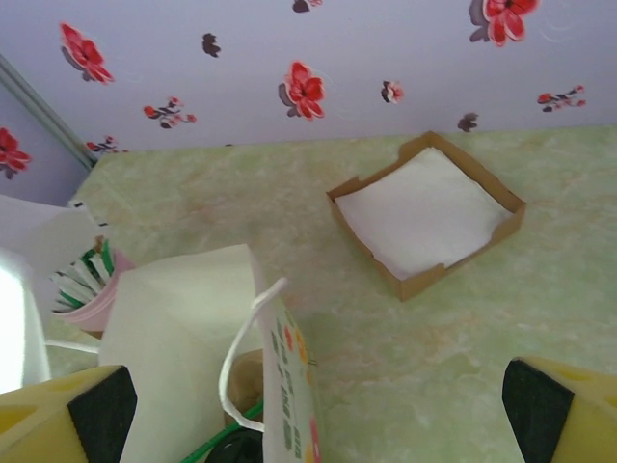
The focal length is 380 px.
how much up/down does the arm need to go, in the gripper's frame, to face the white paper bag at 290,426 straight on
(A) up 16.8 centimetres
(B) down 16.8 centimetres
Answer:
B
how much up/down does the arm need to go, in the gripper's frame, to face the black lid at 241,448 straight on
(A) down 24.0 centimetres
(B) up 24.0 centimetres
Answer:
A
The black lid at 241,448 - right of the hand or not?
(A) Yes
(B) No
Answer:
B
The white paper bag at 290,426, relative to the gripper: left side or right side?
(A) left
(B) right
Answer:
A
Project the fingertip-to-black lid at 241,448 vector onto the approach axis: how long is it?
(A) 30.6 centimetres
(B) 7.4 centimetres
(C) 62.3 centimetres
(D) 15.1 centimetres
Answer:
D
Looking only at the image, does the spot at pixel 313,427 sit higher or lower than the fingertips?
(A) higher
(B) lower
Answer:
B
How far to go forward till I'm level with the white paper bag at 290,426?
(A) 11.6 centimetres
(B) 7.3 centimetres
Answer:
A
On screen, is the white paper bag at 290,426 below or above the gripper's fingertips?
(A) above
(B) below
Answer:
B
